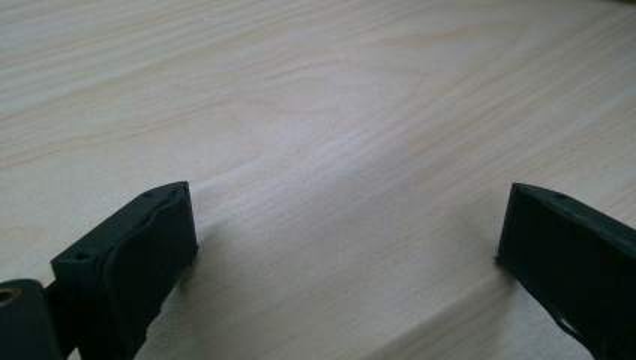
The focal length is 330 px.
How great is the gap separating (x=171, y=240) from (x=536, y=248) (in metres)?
0.083

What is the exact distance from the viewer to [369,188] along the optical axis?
0.106m

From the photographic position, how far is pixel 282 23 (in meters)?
0.142

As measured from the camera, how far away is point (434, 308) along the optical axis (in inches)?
3.53

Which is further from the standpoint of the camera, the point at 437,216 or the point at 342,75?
the point at 342,75

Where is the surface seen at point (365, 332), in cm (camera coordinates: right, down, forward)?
(1.3, 4.1, 8.7)

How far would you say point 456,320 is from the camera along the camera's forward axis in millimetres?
88

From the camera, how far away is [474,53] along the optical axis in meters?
0.133

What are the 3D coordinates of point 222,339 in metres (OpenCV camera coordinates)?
(-0.025, 0.043, 0.087)

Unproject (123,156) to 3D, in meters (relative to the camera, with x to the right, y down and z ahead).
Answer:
(-0.067, -0.008, 0.112)

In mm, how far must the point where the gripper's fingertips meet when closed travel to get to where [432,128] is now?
41

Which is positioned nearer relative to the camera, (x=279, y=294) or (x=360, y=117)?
(x=279, y=294)

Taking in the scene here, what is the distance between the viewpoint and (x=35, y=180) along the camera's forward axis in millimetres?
108

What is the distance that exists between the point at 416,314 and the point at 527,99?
9.1 cm

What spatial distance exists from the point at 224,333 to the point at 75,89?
0.362ft

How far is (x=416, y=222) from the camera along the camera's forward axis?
10.1 cm

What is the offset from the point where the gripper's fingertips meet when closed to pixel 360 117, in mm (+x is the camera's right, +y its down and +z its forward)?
(6, -30, 5)

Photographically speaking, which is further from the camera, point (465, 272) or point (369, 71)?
point (369, 71)

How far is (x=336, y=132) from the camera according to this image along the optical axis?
0.379ft

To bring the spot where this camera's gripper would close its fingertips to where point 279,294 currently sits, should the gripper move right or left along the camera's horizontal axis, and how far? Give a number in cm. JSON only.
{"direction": "left", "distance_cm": 2.0}

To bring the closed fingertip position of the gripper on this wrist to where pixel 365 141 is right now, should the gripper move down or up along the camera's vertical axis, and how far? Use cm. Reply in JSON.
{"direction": "up", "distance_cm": 2.1}

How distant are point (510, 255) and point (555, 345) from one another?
26mm

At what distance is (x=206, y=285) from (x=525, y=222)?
8.4cm

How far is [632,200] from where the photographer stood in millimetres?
103

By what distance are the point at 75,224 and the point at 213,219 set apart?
0.143 feet
